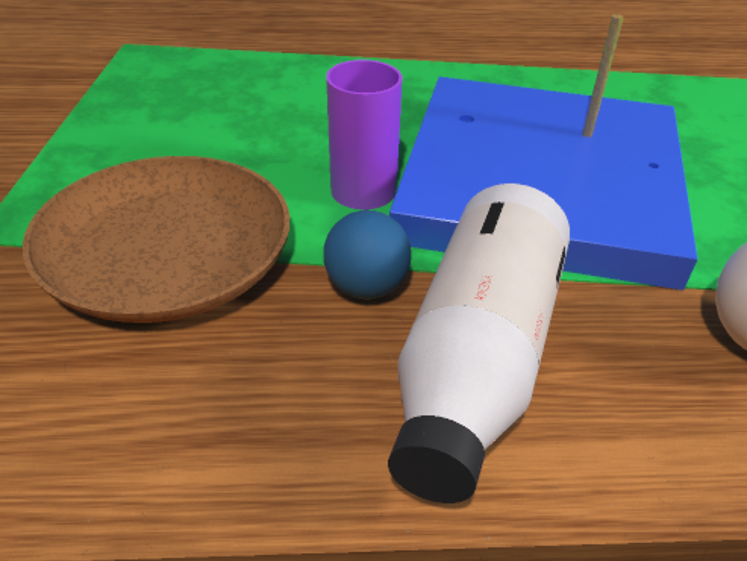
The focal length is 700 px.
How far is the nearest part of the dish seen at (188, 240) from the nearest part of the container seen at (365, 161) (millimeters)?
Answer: 34
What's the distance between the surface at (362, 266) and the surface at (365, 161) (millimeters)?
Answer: 81
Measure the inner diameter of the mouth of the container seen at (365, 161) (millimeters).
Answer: 34
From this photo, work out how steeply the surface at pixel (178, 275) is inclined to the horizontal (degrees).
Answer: 0
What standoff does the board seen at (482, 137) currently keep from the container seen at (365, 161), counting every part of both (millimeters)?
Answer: 5
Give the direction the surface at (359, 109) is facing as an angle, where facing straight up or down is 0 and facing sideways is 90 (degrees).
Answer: 90
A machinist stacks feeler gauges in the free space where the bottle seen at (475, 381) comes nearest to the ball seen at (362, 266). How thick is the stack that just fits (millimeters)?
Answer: 15
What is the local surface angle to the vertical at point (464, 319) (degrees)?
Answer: 81
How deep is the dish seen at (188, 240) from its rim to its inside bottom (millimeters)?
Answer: 14
